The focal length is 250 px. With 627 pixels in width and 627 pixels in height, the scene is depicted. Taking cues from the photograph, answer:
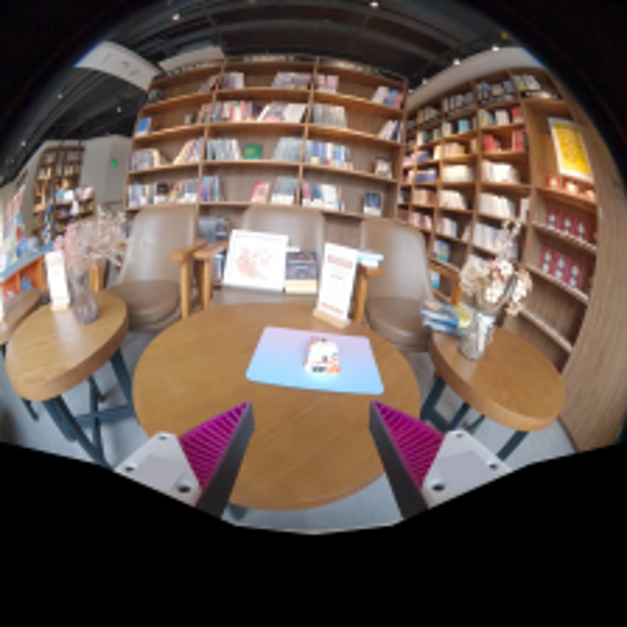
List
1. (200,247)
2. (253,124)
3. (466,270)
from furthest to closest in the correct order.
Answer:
(253,124)
(200,247)
(466,270)

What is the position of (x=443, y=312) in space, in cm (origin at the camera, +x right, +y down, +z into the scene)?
(44.5, -0.1, 75.8)

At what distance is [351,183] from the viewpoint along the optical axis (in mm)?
2065

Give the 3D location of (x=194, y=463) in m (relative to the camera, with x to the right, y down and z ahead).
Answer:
(-0.051, 0.064, 0.080)

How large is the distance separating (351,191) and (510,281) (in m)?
1.979

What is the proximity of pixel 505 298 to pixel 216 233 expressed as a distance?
6.680 ft

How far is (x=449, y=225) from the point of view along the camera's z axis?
8.427 ft

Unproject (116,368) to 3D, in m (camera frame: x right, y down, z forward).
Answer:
(-0.663, 0.187, 0.599)

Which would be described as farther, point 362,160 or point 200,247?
point 362,160

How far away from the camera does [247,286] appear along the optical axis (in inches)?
43.50

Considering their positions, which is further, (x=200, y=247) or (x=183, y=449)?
(x=200, y=247)

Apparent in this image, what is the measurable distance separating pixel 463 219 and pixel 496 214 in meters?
0.888

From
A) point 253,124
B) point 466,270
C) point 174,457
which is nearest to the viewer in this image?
point 174,457

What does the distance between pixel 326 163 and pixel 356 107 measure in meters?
0.732

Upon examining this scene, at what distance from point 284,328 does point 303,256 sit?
2.068ft

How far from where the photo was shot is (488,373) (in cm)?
51.7

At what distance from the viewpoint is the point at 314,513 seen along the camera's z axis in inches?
22.83

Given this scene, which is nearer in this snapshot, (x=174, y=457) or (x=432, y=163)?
(x=174, y=457)

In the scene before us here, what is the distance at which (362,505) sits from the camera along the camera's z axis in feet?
2.012

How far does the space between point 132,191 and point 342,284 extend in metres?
2.270

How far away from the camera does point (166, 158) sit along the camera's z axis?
167.7 cm

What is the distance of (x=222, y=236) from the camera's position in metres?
1.938

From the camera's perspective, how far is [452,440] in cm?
8.8
